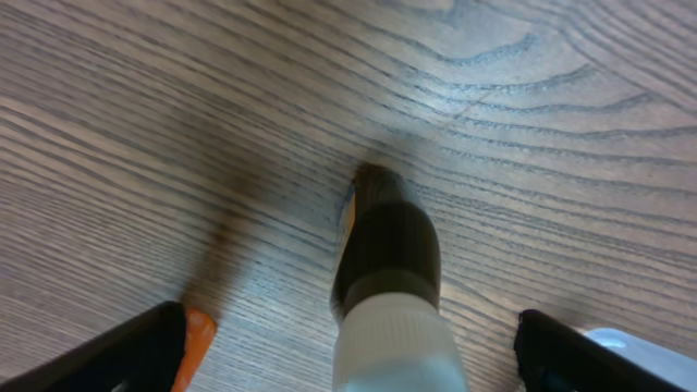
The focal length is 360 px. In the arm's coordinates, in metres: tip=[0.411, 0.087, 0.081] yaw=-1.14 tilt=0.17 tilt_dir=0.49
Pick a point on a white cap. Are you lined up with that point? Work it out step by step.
White cap: at (395, 344)
Where the gripper would land: (346, 322)
Gap right in the image ~ 0.010 m
Gap up in the image ~ 0.010 m (measured in the arm's xy plane; from this camera angle, the point appears below the landing spot)
Image right, in the arm's axes = (cos(yaw), sin(yaw)) = (cos(-1.14), sin(-1.14)) = (0.418, -0.909)
Image up, in the arm's axes = (-sin(yaw), cos(yaw)) = (0.909, 0.418)
Move = gap right * image right + gap up * image up = 0.010 * (0.418, -0.909) + 0.010 * (0.909, 0.418) = (0.013, -0.005) m
Target = tip + move = (0.411, 0.087) + (0.013, -0.005) = (0.424, 0.082) m
Length of the move = sqrt(0.013**2 + (-0.005)**2) = 0.014 m
Lined up (within 0.02 m)? 0.014 < 0.02, so yes
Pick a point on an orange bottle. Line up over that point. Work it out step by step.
Orange bottle: at (197, 338)
Where the gripper would land: (346, 322)
Gap right in the image ~ -0.080 m
Gap up in the image ~ -0.066 m
Image right, in the arm's axes = (cos(yaw), sin(yaw)) = (cos(-1.14), sin(-1.14)) = (0.418, -0.909)
Image up, in the arm's axes = (-sin(yaw), cos(yaw)) = (0.909, 0.418)
Move = gap right * image right + gap up * image up = -0.080 * (0.418, -0.909) + (-0.066) * (0.909, 0.418) = (-0.093, 0.045) m
Target = tip + move = (0.411, 0.087) + (-0.093, 0.045) = (0.318, 0.132) m
Length of the move = sqrt((-0.093)**2 + 0.045**2) = 0.103 m
Lined up to begin with (within 0.02 m)? 0.103 >= 0.02, so no
